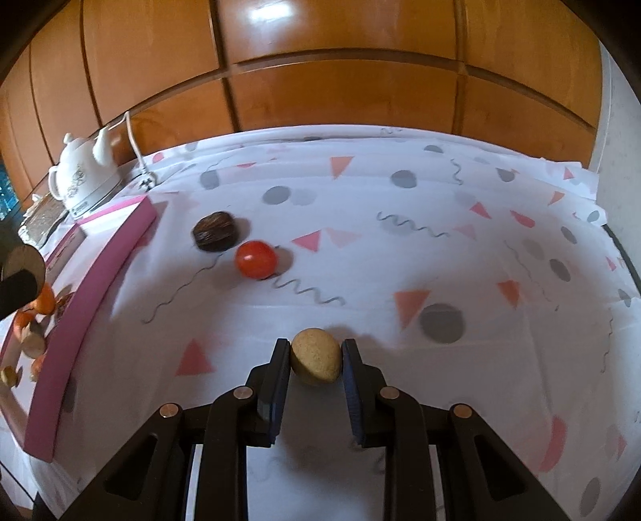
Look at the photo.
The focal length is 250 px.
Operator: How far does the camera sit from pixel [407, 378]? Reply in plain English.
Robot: I'd say 0.116 meters.
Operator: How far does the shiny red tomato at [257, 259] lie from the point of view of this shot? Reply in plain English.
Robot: Approximately 0.164 meters.
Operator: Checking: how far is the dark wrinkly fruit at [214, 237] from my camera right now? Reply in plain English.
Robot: 0.189 meters.
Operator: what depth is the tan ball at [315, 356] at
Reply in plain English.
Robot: Estimated at 0.108 meters.
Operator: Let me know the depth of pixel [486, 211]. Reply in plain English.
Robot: Roughly 0.210 meters from the viewpoint.
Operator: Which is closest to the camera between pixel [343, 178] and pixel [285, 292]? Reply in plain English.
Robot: It looks like pixel [285, 292] is nearer.
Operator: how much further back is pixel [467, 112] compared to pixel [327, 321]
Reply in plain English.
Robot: 0.133 meters behind.
